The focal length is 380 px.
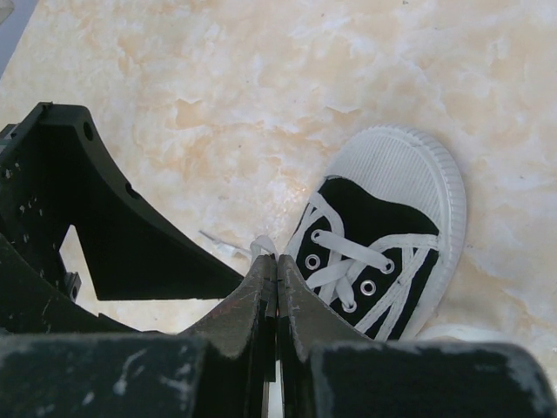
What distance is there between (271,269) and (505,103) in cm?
20.1

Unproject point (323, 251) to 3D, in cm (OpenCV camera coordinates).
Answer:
(2.6, 2.4, 21.7)

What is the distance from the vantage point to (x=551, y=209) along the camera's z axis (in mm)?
213

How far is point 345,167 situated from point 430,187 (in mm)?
51

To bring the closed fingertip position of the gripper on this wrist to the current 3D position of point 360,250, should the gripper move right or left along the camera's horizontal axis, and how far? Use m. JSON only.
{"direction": "right", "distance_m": 0.047}

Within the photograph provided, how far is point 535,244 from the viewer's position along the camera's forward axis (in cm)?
21.4

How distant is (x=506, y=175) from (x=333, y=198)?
107 millimetres

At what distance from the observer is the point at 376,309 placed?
0.669 feet

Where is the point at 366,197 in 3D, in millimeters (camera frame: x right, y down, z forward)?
(52, -7, 222)

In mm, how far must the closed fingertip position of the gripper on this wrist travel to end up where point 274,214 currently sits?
145

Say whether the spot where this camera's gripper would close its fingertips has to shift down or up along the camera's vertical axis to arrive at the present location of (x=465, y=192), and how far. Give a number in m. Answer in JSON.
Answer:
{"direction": "up", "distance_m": 0.031}

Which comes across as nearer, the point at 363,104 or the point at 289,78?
the point at 363,104

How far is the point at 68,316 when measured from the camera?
112 millimetres

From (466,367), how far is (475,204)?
0.227 meters

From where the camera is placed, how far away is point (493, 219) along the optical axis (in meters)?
0.226

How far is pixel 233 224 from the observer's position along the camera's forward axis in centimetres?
30.8

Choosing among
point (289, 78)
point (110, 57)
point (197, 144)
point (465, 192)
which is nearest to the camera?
point (465, 192)

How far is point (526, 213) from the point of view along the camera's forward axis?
21.8 centimetres

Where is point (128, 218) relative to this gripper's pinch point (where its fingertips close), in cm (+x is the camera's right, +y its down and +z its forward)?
(-6.3, -1.8, 1.3)

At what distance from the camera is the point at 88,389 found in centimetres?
3.1

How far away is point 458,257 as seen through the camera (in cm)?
21.6

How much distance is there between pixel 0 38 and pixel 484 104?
1.999 ft

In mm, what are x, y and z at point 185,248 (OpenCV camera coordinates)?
(-43, 18, 176)

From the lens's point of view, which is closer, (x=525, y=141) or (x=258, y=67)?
(x=525, y=141)

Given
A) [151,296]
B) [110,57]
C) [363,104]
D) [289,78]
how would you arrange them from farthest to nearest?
[110,57] > [289,78] > [363,104] > [151,296]

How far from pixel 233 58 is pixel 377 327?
0.255 m

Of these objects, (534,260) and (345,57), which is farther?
(345,57)
